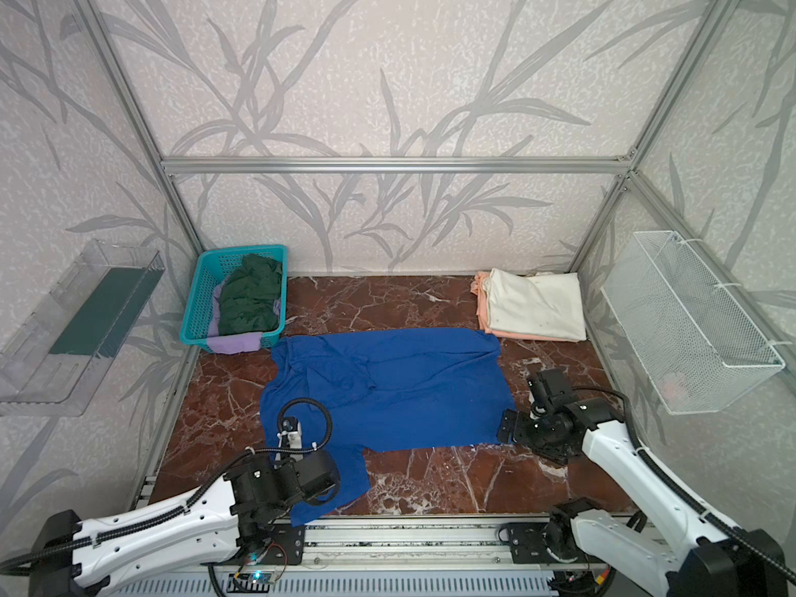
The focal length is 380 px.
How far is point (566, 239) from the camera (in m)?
1.192
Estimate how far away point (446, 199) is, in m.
1.079
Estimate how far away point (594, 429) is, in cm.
55.7
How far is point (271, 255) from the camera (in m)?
1.191
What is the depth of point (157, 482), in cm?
84.0
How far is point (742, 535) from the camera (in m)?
0.406
